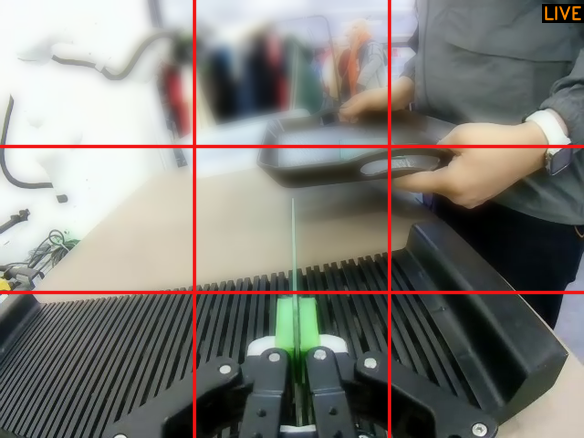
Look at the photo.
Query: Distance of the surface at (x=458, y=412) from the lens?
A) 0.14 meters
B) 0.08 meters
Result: B
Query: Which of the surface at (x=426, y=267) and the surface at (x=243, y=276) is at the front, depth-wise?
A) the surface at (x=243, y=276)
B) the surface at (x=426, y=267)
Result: B
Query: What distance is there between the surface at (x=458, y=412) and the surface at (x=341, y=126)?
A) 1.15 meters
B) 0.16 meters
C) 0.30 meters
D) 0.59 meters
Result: D
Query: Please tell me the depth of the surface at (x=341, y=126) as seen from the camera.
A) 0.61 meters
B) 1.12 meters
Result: A
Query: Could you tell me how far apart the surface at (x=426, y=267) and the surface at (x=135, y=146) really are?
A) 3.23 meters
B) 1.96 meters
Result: B
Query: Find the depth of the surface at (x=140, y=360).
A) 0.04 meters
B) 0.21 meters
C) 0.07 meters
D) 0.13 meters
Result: B
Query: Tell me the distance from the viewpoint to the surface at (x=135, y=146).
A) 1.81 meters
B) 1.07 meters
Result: A
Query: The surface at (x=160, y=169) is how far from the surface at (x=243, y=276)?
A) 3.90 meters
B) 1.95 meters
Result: B
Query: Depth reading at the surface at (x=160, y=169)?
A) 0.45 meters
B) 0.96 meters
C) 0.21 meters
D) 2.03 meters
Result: D
